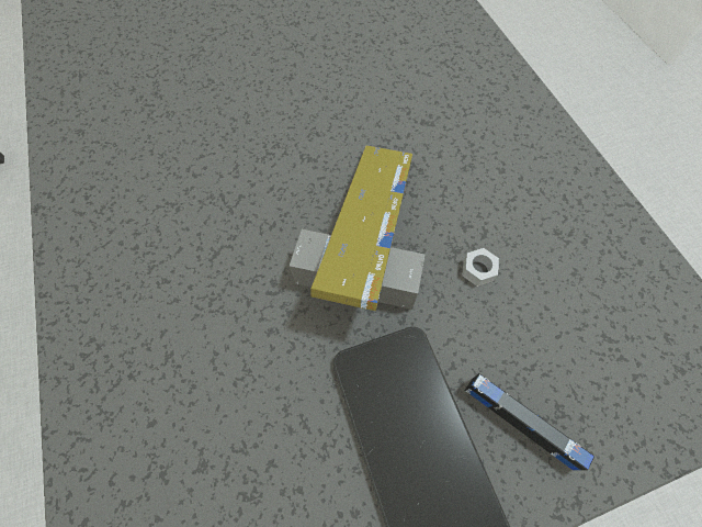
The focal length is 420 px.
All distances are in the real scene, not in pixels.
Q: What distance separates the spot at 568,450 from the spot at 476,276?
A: 13.5 cm
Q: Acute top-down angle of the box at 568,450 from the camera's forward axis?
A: 51 deg
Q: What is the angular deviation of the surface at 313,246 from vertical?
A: 90 deg
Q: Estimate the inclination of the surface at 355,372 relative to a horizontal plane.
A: 0 deg
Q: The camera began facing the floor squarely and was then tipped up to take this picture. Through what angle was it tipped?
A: 26 deg
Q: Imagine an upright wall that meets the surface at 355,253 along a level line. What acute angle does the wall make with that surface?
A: 73 deg
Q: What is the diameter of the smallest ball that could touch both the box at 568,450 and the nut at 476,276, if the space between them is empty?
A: 7.6 cm
